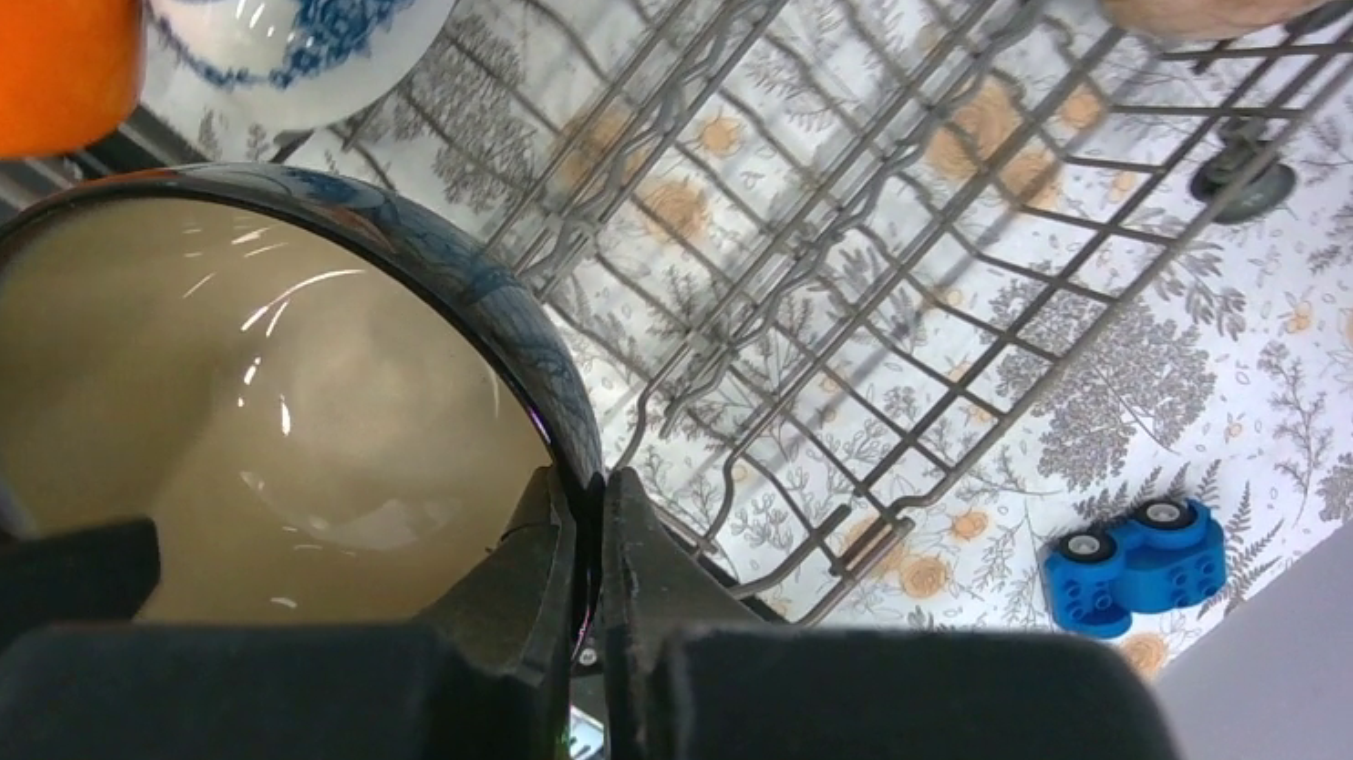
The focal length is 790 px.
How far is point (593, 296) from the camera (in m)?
0.36
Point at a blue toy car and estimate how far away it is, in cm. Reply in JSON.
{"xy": [1146, 553], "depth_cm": 43.2}
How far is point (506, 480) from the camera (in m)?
0.18
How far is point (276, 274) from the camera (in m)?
0.17
